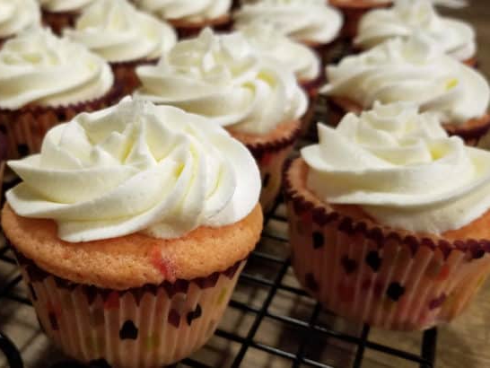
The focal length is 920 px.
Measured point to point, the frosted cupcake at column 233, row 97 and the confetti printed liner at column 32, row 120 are 8.0 cm apart.
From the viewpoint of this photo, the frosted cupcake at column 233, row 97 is 33.3 cm away.
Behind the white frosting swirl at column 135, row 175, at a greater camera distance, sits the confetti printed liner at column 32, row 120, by 10.2 cm.
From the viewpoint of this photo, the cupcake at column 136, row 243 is 25.6 cm away.
